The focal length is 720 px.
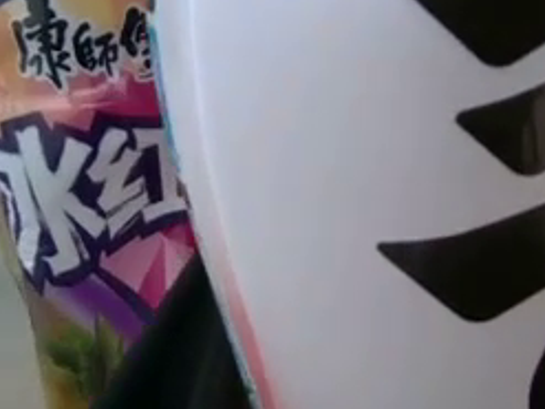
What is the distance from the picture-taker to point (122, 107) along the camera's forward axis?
120 millimetres

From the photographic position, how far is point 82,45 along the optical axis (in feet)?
0.38

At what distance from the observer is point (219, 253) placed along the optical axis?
7.3cm

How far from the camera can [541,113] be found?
2.20 inches

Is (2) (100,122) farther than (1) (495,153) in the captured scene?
Yes

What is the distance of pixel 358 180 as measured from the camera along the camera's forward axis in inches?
2.41

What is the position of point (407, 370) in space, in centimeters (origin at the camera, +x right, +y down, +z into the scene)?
(1.3, 1.6, 6.8)

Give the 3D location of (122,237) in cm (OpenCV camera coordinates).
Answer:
(-2.5, 0.6, 13.1)

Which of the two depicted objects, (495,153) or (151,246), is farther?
(151,246)

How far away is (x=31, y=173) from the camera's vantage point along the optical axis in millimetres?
123

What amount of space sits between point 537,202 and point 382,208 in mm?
13

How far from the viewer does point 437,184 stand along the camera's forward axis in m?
0.06

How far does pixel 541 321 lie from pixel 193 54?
0.04 m

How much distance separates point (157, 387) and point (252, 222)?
3.5 cm

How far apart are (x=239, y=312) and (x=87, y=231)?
0.06 meters

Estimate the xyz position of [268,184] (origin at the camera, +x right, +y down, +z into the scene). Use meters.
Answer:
(0.000, -0.002, 0.065)

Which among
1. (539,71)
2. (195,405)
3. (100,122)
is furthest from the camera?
(100,122)

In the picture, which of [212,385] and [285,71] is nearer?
[285,71]

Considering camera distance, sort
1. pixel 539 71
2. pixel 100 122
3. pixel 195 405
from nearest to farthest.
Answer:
pixel 539 71
pixel 195 405
pixel 100 122

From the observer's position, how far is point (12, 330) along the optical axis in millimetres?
206

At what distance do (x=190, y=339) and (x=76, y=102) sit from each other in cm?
4.3

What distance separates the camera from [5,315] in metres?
0.20
